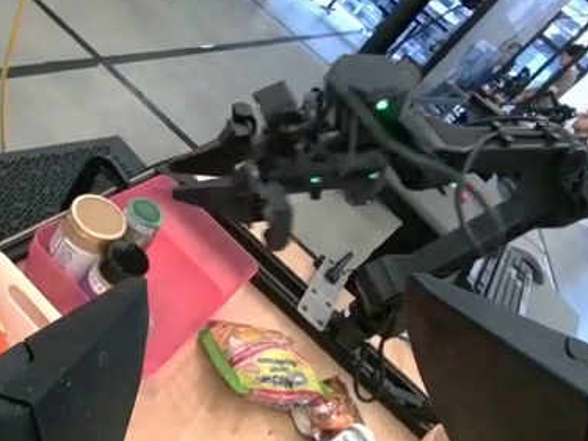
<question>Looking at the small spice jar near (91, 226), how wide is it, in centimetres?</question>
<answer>4.9 cm.</answer>
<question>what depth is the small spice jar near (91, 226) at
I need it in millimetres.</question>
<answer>489 mm.</answer>
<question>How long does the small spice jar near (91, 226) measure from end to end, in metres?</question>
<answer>0.078 m.</answer>
